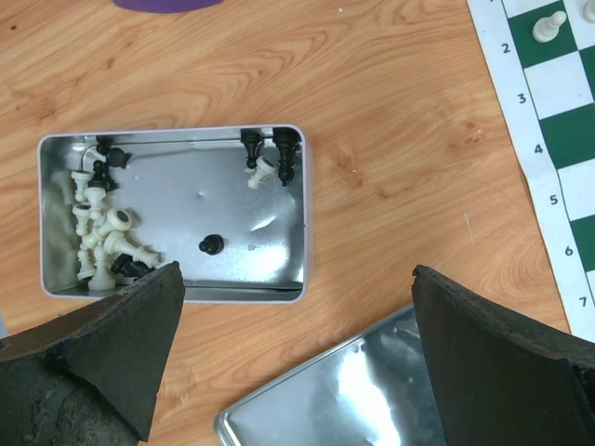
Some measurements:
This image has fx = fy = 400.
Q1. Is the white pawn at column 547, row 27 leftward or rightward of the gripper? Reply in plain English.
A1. The answer is right.

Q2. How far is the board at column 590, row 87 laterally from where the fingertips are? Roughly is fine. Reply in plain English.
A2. 20 cm right.

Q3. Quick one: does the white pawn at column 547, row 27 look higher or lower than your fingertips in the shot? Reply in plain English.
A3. In the shot, the white pawn at column 547, row 27 appears higher than the fingertips.

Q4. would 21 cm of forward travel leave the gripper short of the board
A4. No.

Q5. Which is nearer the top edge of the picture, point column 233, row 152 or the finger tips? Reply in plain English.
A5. Point column 233, row 152 is closer to the top edge than the finger tips.

